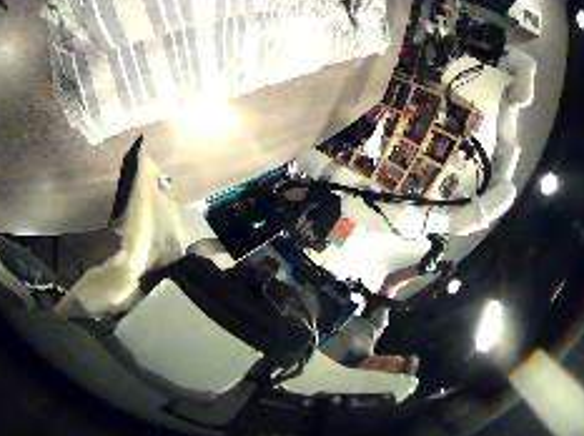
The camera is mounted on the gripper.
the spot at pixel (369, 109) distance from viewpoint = 74.0 cm
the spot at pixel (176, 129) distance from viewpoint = 19.9 cm
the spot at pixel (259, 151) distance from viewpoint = 36.1 cm
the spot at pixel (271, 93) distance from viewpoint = 26.7 cm
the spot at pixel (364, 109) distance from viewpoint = 68.7 cm
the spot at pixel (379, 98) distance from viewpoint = 79.1 cm
